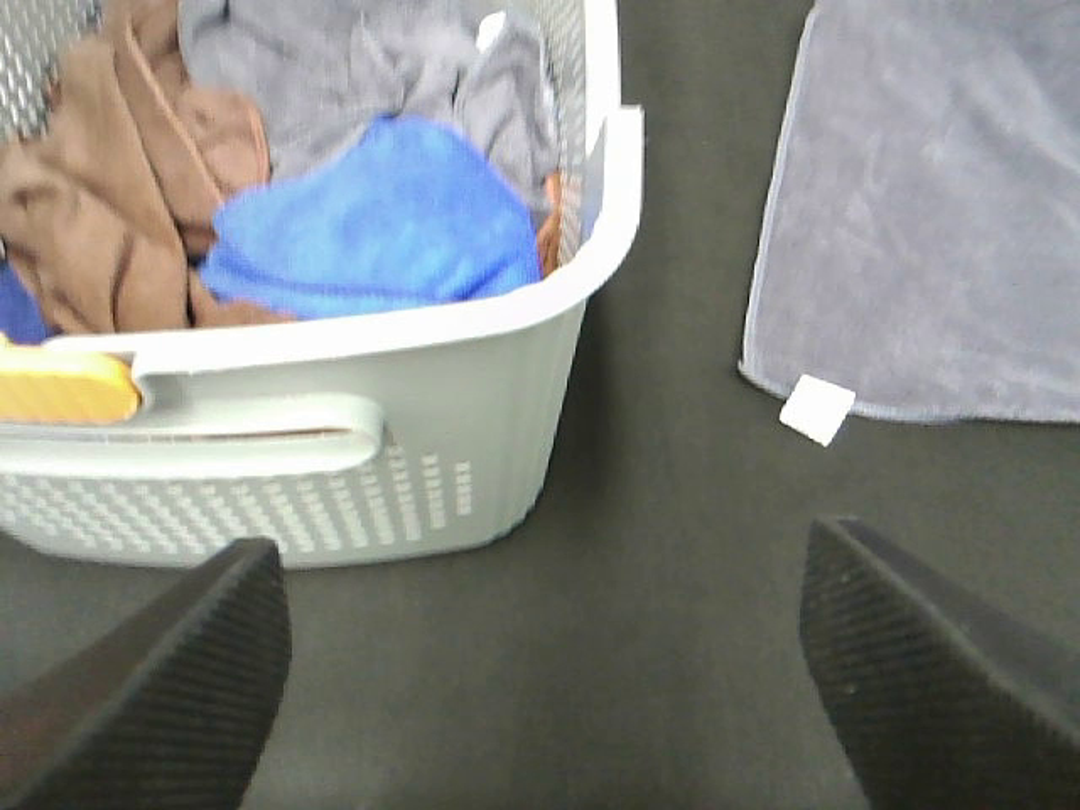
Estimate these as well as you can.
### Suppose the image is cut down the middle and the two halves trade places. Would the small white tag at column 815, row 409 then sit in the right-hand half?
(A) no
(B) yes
(A)

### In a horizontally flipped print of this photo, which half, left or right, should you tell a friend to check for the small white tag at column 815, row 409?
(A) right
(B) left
(B)

